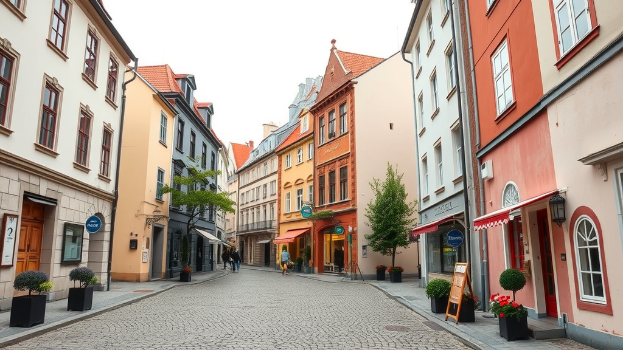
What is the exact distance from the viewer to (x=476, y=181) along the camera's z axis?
42.9 ft

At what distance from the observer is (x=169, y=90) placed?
27.4 m

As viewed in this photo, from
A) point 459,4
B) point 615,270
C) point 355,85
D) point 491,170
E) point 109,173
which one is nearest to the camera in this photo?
point 615,270

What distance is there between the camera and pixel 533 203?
27.1 feet

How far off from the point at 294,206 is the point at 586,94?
102 feet

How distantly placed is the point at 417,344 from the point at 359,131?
21929 mm

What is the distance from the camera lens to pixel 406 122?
3017 centimetres

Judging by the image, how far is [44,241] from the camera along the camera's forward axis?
14.0 metres

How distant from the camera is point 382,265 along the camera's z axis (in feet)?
92.0

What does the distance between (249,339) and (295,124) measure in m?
38.7

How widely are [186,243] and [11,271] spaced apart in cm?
1339

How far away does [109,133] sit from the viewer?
18.5m

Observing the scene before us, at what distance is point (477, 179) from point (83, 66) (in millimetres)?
13129

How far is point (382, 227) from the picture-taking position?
83.4 feet

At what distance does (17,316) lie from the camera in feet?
30.6

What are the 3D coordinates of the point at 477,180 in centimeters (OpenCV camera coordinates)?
(460, 14, 1291)

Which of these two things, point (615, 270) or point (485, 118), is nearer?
point (615, 270)

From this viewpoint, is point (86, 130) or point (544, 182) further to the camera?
point (86, 130)

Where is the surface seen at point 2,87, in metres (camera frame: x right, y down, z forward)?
(-7.45, -2.10, 11.24)

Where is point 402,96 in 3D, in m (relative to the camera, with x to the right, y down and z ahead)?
(5.90, -5.11, 30.30)

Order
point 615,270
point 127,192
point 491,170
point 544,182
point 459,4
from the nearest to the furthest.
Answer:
point 615,270 < point 544,182 < point 491,170 < point 459,4 < point 127,192

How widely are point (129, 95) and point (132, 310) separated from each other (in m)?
14.2
